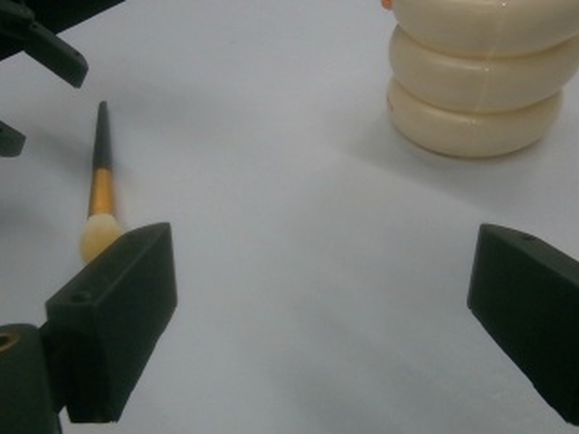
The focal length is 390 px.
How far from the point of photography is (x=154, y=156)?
0.958ft

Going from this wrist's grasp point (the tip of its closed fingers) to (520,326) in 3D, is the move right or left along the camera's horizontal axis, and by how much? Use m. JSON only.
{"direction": "right", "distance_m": 0.040}

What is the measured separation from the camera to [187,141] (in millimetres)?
298

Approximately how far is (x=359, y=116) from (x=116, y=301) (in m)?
0.25

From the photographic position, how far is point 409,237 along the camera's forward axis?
0.696 ft

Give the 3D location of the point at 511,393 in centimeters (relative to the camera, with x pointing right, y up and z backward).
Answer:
(8.8, -7.0, -15.6)

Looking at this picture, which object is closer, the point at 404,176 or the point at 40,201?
the point at 404,176

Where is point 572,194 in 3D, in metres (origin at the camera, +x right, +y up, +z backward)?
(0.155, 0.012, -0.216)

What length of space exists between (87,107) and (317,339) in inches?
11.86

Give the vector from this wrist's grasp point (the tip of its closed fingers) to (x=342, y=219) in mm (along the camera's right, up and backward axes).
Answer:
(23, 5, -115)

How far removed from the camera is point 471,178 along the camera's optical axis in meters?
0.23

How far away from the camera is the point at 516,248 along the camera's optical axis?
0.270ft

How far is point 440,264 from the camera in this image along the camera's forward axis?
199 millimetres

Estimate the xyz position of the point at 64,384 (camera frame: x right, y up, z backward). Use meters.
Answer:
(-0.038, -0.028, -0.065)

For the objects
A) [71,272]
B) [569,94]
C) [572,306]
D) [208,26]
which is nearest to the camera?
[572,306]

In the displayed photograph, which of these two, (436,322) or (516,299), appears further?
(436,322)

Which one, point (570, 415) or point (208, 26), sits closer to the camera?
point (570, 415)

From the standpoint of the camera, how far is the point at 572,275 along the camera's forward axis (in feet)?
0.23

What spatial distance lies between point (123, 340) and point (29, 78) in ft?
1.46

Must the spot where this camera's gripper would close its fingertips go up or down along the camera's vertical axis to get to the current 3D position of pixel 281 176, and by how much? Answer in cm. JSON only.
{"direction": "up", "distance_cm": 3.3}

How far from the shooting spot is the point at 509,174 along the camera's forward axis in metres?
0.23

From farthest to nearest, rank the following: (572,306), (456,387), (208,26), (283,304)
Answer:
(208,26), (283,304), (456,387), (572,306)

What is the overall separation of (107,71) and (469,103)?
346mm

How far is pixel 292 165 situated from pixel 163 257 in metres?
0.18

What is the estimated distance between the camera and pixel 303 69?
34.6cm

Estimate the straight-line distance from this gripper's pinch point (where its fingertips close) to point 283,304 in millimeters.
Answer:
93

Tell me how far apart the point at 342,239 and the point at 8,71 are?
16.97 inches
